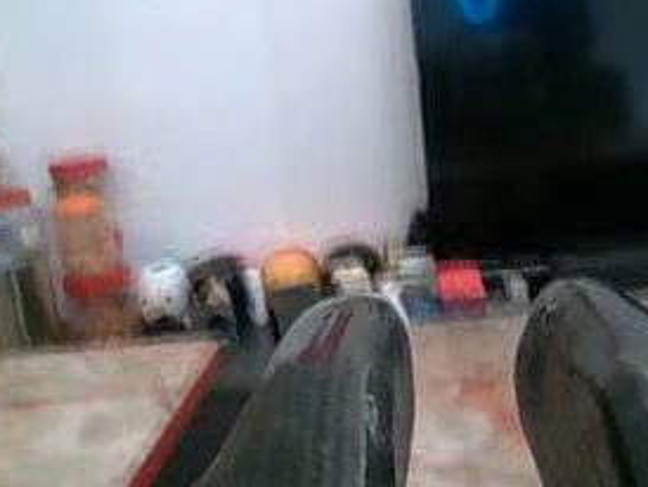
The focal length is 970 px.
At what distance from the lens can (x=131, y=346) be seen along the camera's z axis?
3.152ft

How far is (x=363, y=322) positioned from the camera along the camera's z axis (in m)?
0.087

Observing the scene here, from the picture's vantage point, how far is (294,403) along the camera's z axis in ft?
0.245

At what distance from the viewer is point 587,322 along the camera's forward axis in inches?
3.42

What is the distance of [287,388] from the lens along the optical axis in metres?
0.077

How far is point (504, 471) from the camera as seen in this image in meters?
0.558
